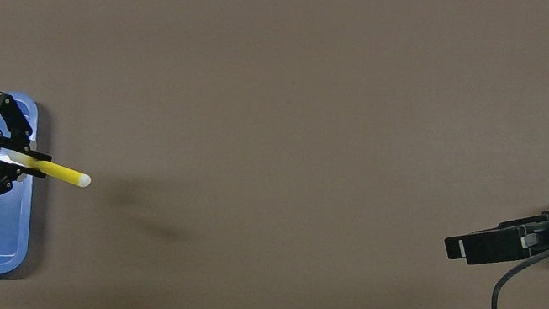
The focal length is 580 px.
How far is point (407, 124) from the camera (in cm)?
89.8
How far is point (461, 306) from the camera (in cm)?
85.9
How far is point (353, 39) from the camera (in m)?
0.924
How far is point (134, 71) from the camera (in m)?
0.905
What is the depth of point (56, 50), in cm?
89.9
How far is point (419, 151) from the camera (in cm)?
89.5
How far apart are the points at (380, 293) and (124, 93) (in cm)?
49.9
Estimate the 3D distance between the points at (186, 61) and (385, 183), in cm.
36.7
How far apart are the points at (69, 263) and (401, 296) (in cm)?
49.8
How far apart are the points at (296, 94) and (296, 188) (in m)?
0.147
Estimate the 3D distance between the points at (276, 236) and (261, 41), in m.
0.312
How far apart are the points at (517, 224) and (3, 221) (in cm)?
71.8
